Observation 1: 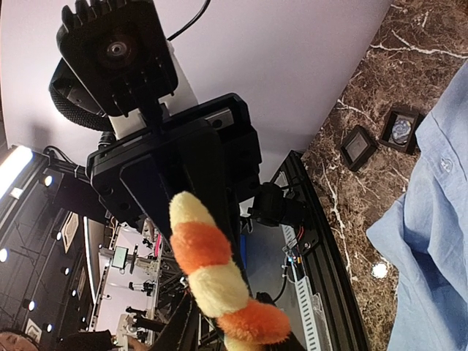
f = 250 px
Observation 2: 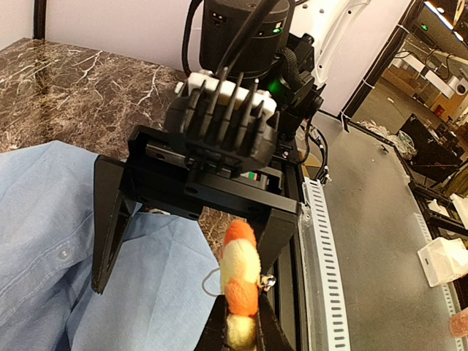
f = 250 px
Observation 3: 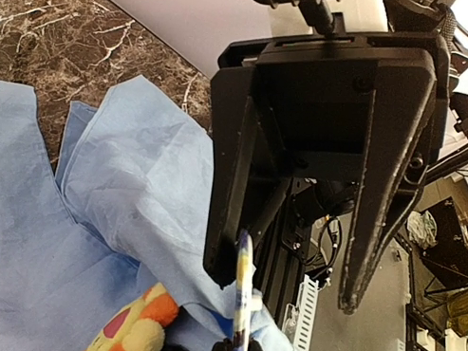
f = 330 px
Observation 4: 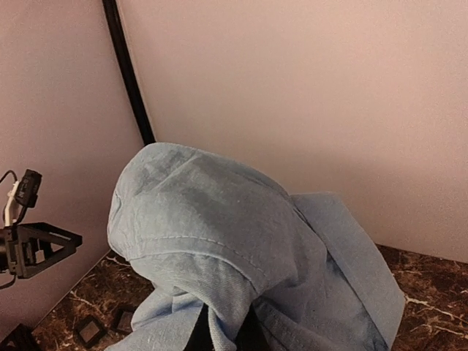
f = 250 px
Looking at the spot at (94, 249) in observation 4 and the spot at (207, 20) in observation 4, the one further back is the spot at (94, 249) in observation 4.
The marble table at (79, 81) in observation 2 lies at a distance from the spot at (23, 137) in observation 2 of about 19.5 cm.
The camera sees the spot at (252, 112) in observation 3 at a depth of 11.9 cm.
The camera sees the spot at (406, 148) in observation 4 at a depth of 41.7 cm.
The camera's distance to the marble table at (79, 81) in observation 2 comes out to 44.0 cm.
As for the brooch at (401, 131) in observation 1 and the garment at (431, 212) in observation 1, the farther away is the brooch.
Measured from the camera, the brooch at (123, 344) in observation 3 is 10.1 cm away.
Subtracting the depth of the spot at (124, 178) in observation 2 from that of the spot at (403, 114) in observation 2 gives 374.1 cm.
